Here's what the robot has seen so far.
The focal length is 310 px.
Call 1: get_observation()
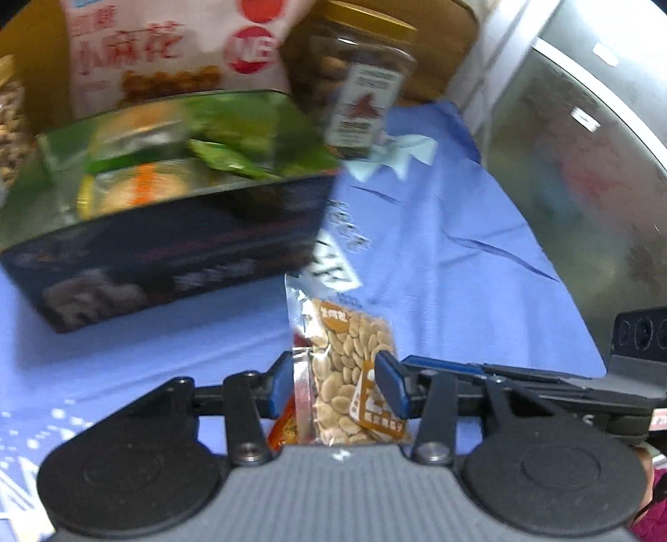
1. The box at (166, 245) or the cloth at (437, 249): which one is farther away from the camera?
The cloth.
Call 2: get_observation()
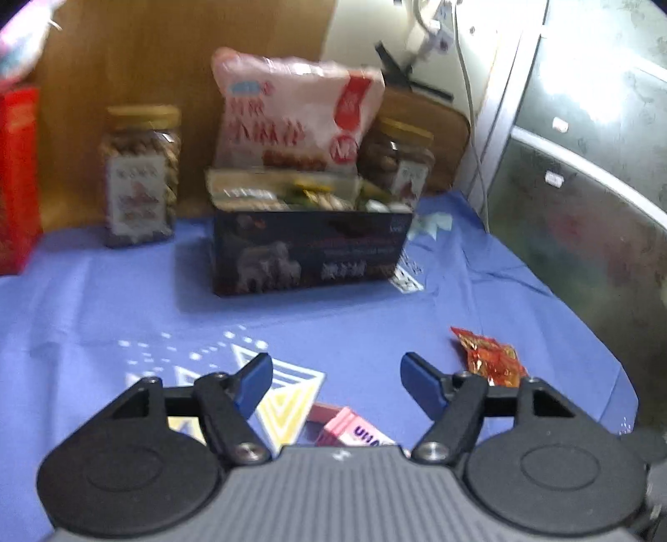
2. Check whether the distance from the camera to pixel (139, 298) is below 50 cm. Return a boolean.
True
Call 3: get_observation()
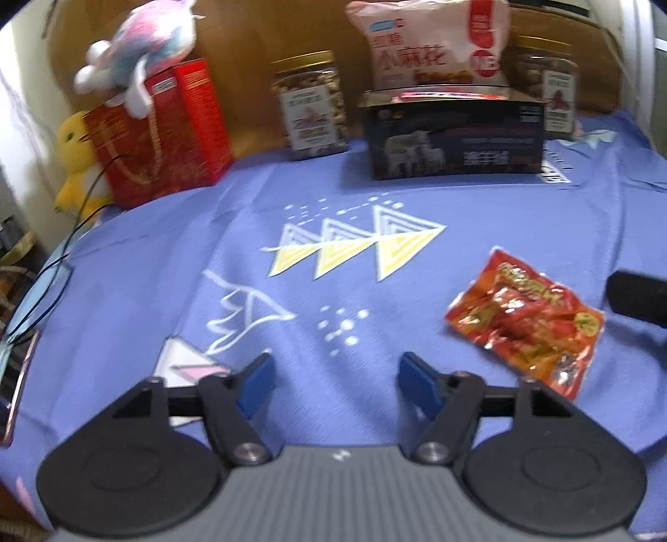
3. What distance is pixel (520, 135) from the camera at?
About 26.4 cm.
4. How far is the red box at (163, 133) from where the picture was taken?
About 35.5 cm.
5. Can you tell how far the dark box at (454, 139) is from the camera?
About 28.1 cm.
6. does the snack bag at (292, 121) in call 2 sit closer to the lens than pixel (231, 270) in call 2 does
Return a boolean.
False
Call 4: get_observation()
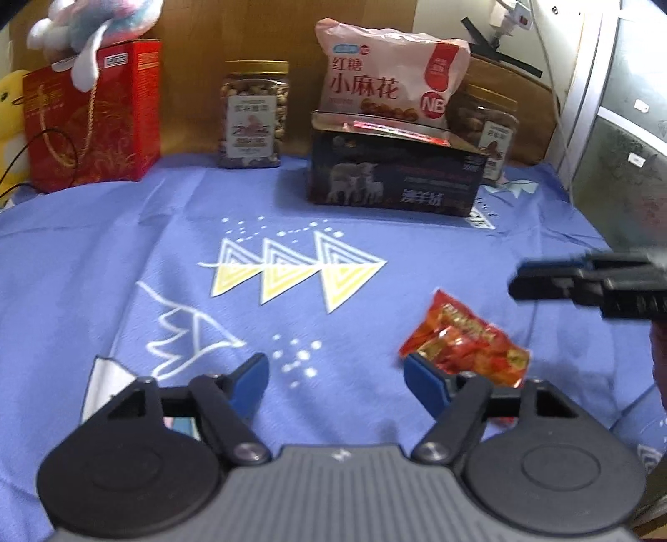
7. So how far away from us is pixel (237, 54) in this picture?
About 36.1 cm.
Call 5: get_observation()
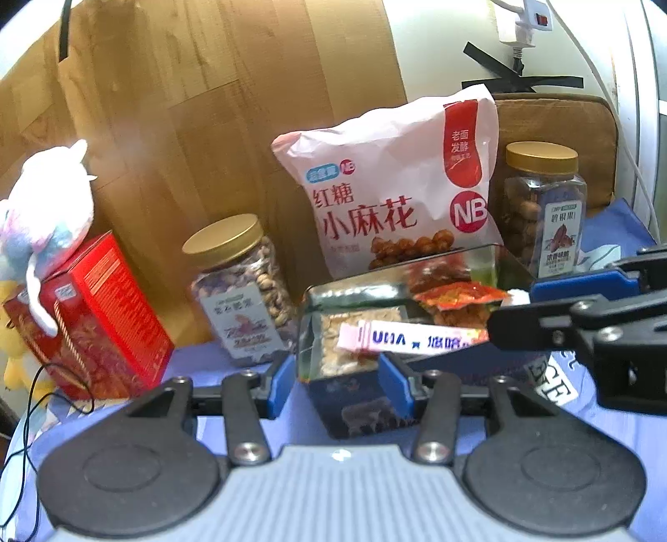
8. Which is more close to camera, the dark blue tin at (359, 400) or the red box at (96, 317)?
The dark blue tin.
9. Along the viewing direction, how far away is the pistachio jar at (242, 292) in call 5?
About 30.4 cm.
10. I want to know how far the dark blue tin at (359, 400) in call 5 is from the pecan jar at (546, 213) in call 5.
About 28.0 cm.
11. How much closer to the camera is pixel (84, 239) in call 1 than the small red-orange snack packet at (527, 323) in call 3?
3.7 cm.
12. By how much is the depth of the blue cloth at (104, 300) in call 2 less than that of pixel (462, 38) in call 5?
5.4 cm.
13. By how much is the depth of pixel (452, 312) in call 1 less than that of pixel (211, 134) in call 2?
12.6 cm.
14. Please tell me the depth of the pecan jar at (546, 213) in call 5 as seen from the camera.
About 28.4 cm.
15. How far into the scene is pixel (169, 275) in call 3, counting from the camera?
About 25.6 cm.
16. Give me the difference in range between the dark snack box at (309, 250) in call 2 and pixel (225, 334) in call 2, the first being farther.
About 6.2 cm.
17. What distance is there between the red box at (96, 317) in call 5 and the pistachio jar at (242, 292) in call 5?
About 17.8 cm.
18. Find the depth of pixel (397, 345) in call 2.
About 26.6 cm.
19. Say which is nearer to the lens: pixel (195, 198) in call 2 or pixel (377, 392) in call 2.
Pixel (377, 392) in call 2.
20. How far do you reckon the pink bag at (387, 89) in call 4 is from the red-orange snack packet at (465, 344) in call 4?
About 37.4 cm.
